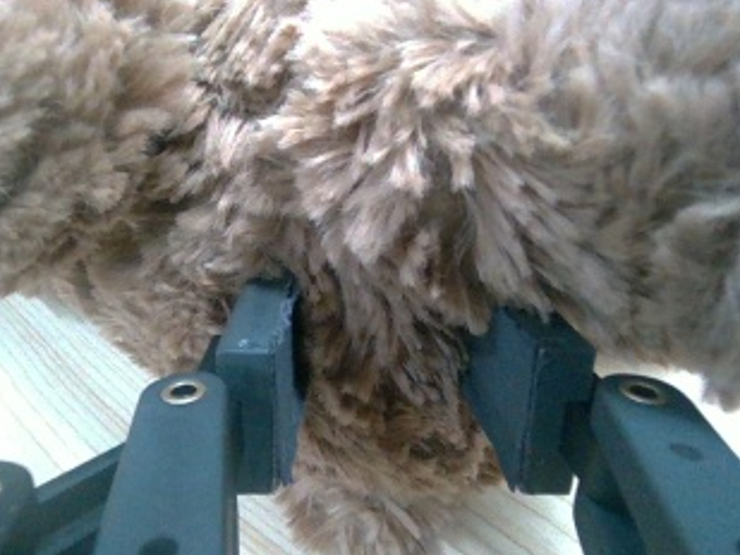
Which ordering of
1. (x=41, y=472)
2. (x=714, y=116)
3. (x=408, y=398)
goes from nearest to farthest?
(x=714, y=116)
(x=408, y=398)
(x=41, y=472)

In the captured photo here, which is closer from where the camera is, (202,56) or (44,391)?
(202,56)

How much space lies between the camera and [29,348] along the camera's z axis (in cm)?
18.8

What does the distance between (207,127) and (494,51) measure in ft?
0.149

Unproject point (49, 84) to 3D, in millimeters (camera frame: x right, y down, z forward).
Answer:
(-51, -31, 79)

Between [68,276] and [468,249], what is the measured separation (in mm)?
73

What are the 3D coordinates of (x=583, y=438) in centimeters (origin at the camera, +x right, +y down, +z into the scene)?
(3.0, 2.3, 7.6)

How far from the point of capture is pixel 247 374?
72 mm

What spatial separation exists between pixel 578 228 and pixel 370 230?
0.096 feet

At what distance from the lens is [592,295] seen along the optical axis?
77 mm

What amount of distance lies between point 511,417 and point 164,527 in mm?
53

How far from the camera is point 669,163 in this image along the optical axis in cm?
6.9

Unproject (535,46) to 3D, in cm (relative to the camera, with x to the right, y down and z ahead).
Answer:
(2.2, -3.1, 7.0)

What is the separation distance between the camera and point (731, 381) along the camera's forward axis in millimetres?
78

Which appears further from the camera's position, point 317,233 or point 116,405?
point 116,405

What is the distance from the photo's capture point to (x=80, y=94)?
0.265 feet

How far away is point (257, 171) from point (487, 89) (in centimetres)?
3.6

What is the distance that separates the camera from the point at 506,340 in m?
0.080

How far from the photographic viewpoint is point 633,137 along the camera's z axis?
0.069 m

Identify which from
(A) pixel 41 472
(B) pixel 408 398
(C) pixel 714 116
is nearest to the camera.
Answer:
(C) pixel 714 116

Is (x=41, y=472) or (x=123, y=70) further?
(x=41, y=472)

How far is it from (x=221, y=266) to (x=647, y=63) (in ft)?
0.224

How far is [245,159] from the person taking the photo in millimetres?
81
